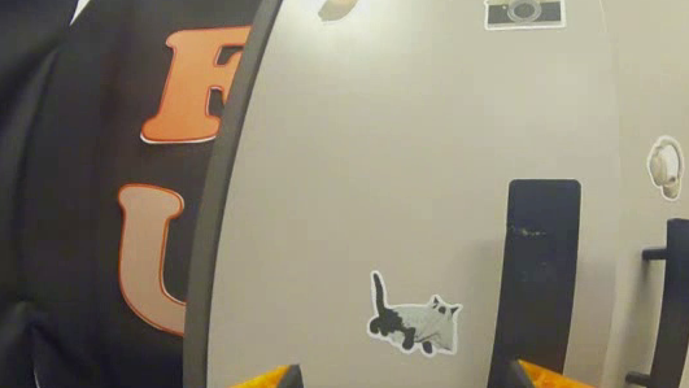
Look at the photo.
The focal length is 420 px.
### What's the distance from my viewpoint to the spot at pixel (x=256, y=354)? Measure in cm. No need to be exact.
Approx. 25 cm

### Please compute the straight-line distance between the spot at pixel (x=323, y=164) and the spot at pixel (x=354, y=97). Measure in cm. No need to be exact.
Approx. 5 cm

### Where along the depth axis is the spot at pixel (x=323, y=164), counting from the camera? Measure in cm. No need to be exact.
Approx. 26 cm

